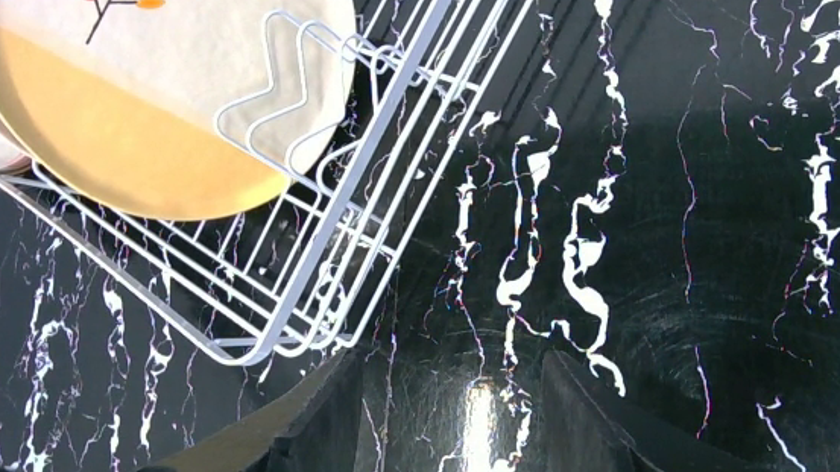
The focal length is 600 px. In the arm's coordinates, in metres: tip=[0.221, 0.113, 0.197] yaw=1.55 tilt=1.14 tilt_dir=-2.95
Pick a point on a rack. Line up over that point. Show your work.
Rack: pixel (331, 226)
Going straight down, the gripper lands at: (603, 394)
Offset right in the picture ≈ -0.096 m
Offset up in the picture ≈ 0.074 m
Picture right, in the arm's axes = (cos(yaw), sin(yaw)) = (cos(1.55), sin(1.55)) = (0.021, 1.000)
Picture up, in the arm's axes = (-sin(yaw), cos(yaw)) = (-1.000, 0.021)
Move = offset right × picture right + offset up × picture up = -0.096 × (0.021, 1.000) + 0.074 × (-1.000, 0.021) = (-0.076, -0.094) m
Goal = tip + move = (0.221, 0.113) + (-0.076, -0.094) = (0.145, 0.019) m
Distance to move = √((-0.076)² + (-0.094)²) = 0.121 m
Lined up before the move (within 0.02 m)? 0.121 ≥ 0.02, so no
